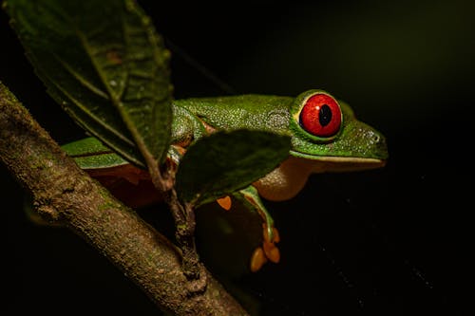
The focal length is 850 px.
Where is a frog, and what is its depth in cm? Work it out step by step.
Pixel: (259, 112)
Edge pixels: (80, 166), (385, 140)
Size in the image = sqrt((385 - 80)^2 + (166 - 140)^2) = 306 px
Actual size: about 6.6 cm
Depth = focal length * actual size / size in the image = 850 * 6.6 / 306 = 18.3 cm
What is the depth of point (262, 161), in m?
0.136
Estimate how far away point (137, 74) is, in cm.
13.1
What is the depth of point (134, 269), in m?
0.153
